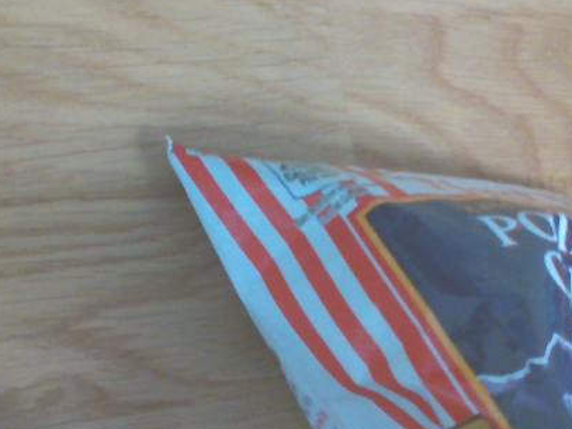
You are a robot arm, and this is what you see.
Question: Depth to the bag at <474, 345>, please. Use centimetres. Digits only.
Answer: 14.8

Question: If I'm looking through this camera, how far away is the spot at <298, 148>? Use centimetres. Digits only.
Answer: 21.7

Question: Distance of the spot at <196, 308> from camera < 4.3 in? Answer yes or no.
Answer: no

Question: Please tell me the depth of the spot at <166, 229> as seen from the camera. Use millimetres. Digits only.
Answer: 193

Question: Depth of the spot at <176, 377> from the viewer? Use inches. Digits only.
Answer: 7.3

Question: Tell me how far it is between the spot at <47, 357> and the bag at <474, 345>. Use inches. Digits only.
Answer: 3.3

